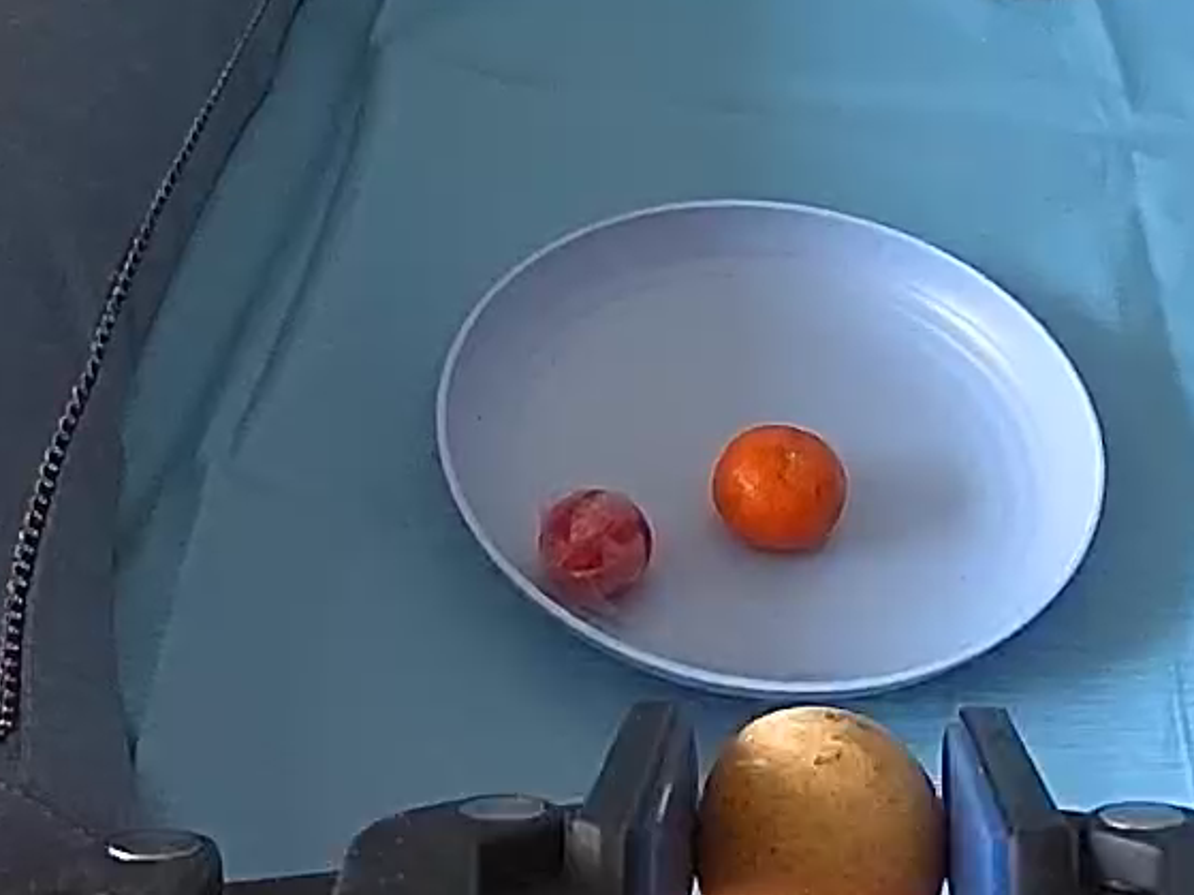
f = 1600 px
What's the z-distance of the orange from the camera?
450 millimetres
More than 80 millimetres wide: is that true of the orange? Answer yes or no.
No
